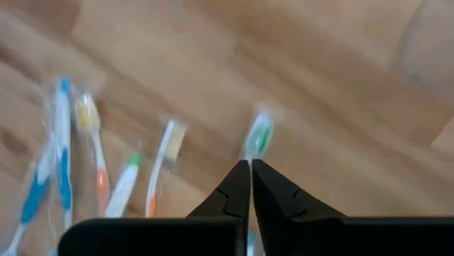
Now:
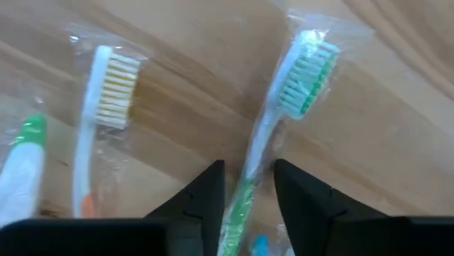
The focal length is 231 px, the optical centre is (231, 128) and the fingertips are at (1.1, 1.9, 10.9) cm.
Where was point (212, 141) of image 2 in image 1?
[218, 168]
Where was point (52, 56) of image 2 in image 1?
[149, 126]
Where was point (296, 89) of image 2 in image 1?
[257, 139]
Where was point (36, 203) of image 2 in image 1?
[127, 201]
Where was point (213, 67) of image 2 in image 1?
[219, 129]
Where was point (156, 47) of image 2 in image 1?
[194, 120]
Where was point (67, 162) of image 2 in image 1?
[145, 179]
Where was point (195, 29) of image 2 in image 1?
[211, 111]
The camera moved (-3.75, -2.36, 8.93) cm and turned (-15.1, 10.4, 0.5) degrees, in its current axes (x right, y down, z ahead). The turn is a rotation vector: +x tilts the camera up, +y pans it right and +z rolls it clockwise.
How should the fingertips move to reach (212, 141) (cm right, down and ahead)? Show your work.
Same point in image 1: (218, 168)
Lens distortion: small
With the camera's turn undone = (218, 168) rotated by (15.1, -10.4, -0.5) degrees = (175, 107)
Parallax in x = 175 - 212 = -37 px
Pixels from centre = 175 - 231 = -56 px
Depth = (focal length * move right - pixels from centre * move ahead) / parallax = (231 * (-3.75) - (-56) * 8.93) / (-37) = (-866.25 - (-500.08)) / (-37) = -366.17 / (-37) = 9.9 cm
Right of the camera = (x - centre x) * depth / focal length = (212 - 231) * 9.9 / 231 = -0.8 cm
Down from the camera = (y - centre y) * depth / focal length = (141 - 128) * 9.9 / 231 = 0.6 cm
From the fingertips = (right, down, depth) - fingertips = (-0.8, 0.6, 9.9) - (1.1, 1.9, 10.9) = (-1.9, -1.3, -1.0) cm
Between the fingers? maybe
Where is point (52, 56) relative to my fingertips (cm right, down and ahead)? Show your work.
Same point in image 1: (149, 126)
Lens distortion: small
With the camera's turn undone = (149, 126) rotated by (15.1, -10.4, -0.5) degrees = (93, 61)
Parallax in x = 93 - 52 = 41 px
Pixels from centre = 93 - 231 = -138 px
Depth = (focal length * move right - pixels from centre * move ahead) / parallax = (231 * (-3.75) - (-138) * 8.93) / 41 = (-866.25 - (-1232.34)) / 41 = 366.09 / 41 = 8.9 cm
Right of the camera = (x - centre x) * depth / focal length = (52 - 231) * 8.9 / 231 = -6.9 cm
Down from the camera = (y - centre y) * depth / focal length = (56 - 128) * 8.9 / 231 = -2.8 cm
From the fingertips = (right, down, depth) - fingertips = (-6.9, -2.8, 8.9) - (1.1, 1.9, 10.9) = (-8.0, -4.7, -2.0) cm
Between the fingers? no
